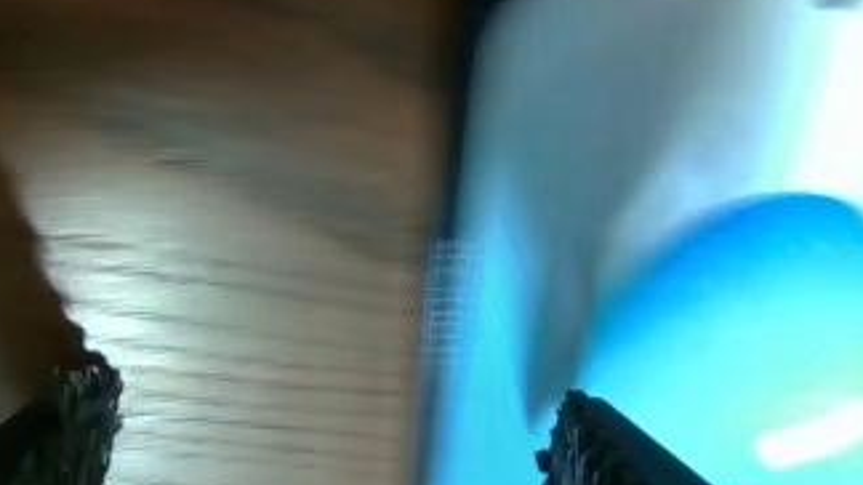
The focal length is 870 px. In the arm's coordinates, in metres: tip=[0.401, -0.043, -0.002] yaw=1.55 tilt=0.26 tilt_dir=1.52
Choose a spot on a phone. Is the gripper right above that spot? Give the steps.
Phone: at (773, 118)
Where the gripper would land: (297, 403)
Offset right in the picture ~ 0.050 m
Offset up in the picture ~ 0.034 m
Picture right, in the arm's axes = (cos(yaw), sin(yaw)) = (cos(1.55), sin(1.55)) = (0.021, 1.000)
Picture up, in the arm's axes = (-sin(yaw), cos(yaw)) = (-1.000, 0.021)
Move = offset right * picture right + offset up * picture up = 0.050 * (0.021, 1.000) + 0.034 * (-1.000, 0.021) = (-0.033, 0.051) m
Goal = tip + move = (0.401, -0.043) + (-0.033, 0.051) = (0.368, 0.008) m
Length of the move = sqrt((-0.033)**2 + 0.051**2) = 0.061 m
Lined up (within 0.02 m)? 0.061 >= 0.02, so no
